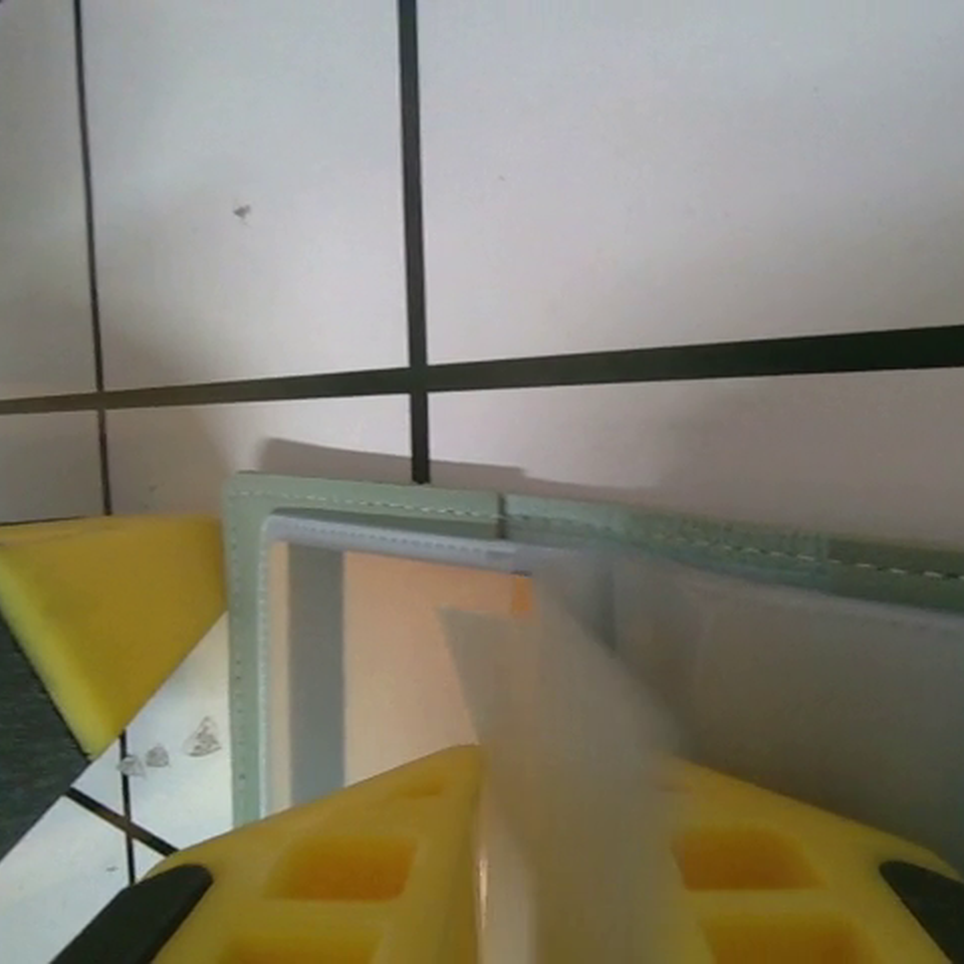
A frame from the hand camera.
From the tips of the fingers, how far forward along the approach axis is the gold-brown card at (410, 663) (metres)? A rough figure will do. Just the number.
0.03
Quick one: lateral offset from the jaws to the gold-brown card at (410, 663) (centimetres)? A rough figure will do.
left: 2
